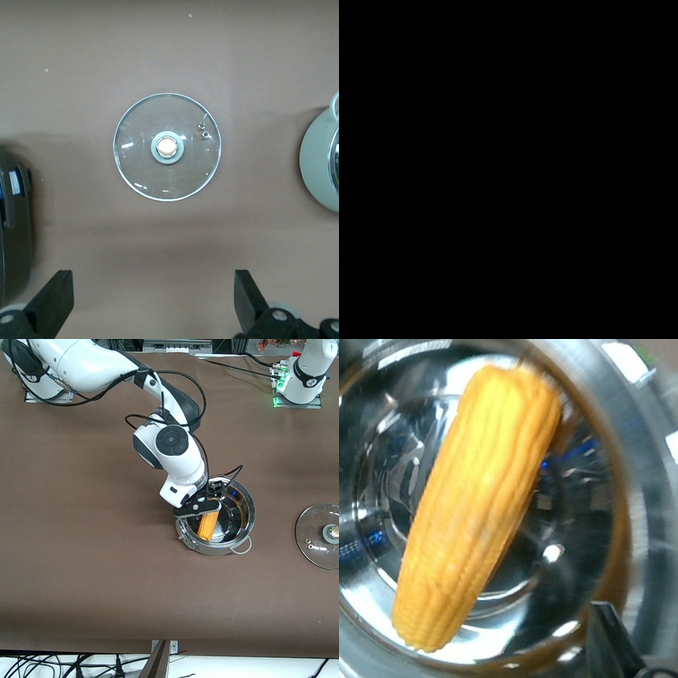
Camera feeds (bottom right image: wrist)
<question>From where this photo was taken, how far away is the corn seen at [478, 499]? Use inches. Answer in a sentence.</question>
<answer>The corn seen at [478, 499] appears at a camera distance of 7.9 inches.</answer>
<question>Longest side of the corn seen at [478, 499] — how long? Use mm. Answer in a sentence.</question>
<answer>The object referred to as the corn seen at [478, 499] is roughly 149 millimetres long.</answer>
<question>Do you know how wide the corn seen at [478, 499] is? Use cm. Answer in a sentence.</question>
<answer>For the corn seen at [478, 499], the width is 4.6 centimetres.</answer>
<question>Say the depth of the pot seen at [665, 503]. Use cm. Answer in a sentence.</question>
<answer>Relative to the camera, the pot seen at [665, 503] sits at a depth of 15.9 centimetres.</answer>
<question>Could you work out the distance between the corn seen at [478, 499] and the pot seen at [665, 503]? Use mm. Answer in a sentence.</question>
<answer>Measured in 3D, the distance from the corn seen at [478, 499] to the pot seen at [665, 503] is 77 millimetres.</answer>
